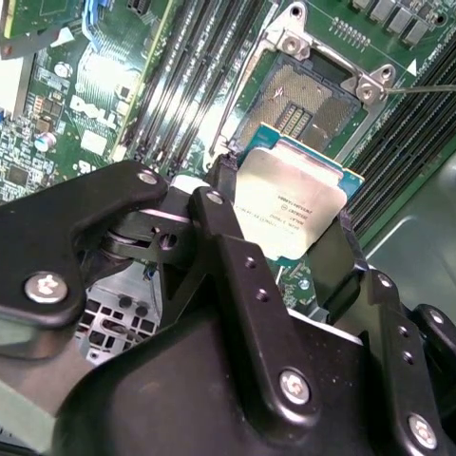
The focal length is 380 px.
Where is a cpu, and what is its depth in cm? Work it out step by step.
Pixel: (294, 195)
Edges: (236, 172), (328, 224)
Size in the image = √((328 − 236)² + (224 − 172)²) = 106 px
Real size ≈ 4.3 cm
Distance from the camera = focal length × real size / size in the image = 380 × 4.3 / 106 = 15.4 cm
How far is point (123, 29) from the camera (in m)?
0.19
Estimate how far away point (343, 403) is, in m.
0.07
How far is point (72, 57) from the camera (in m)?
0.19
